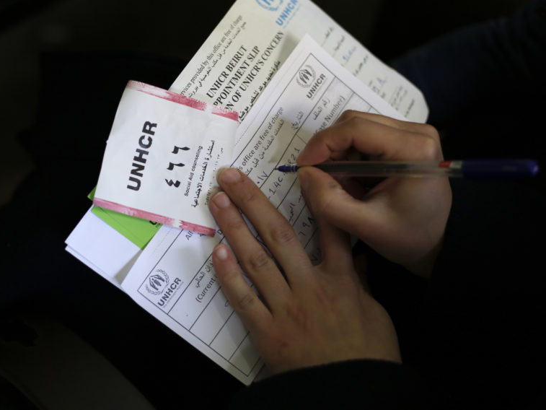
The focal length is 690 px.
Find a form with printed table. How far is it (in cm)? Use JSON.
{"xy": [271, 131], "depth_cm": 43.3}
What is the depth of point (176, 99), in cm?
41.3
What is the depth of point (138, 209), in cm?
40.6
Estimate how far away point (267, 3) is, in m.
0.45
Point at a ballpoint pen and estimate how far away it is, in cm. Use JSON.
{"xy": [429, 168], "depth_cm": 37.6}
